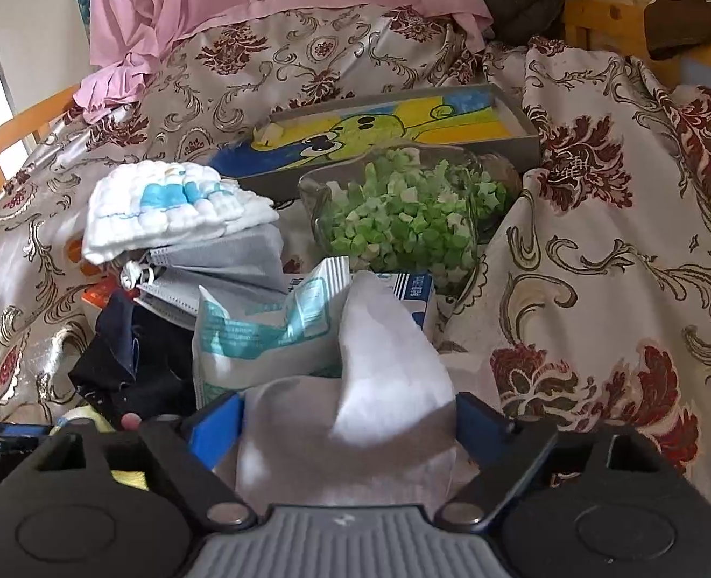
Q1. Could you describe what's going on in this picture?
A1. A black gripper with blue pads is holding a piece of white fabric over a patterned floral cover. Behind it are a pile of soft items and packets, a clear container of small green pieces, and a framed cartoon picture. Pink fabric hangs at the top left.

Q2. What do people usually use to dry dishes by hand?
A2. A tea towel

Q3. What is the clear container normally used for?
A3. It is normally used for holding or storing small things.

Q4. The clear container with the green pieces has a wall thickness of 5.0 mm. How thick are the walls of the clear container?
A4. The container's walls are 5.0 mm thick.

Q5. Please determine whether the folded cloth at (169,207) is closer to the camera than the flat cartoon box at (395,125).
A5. Yes

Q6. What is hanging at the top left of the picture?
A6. Pink fabric

